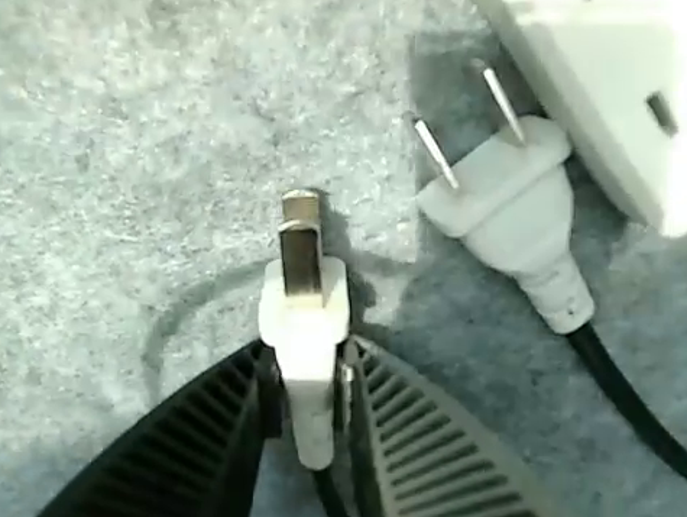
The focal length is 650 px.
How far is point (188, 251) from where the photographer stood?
0.365 feet

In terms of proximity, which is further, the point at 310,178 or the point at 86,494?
the point at 310,178

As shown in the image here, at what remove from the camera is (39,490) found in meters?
0.136

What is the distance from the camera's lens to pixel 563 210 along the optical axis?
0.099 m

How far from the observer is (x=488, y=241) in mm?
101

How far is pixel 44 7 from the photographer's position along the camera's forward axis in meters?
0.093

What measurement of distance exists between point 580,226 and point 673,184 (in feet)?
0.082

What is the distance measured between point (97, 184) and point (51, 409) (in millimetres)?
49

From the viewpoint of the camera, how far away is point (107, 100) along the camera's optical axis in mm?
99

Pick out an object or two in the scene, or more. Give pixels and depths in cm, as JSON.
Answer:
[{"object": "white two-prong plug", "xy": [304, 300], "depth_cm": 10.5}, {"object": "white socket block", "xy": [641, 48], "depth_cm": 8.0}]

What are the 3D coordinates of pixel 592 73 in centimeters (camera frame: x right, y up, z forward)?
(3.0, 2.3, 8.1)

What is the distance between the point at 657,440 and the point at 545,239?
6.0 cm

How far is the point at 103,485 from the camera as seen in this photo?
3.44 inches

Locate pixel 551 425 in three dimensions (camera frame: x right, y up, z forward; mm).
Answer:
(42, -33, 132)

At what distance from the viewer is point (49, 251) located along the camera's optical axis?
0.362 feet

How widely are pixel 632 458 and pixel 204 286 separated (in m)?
0.094

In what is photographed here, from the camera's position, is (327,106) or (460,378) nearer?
(327,106)
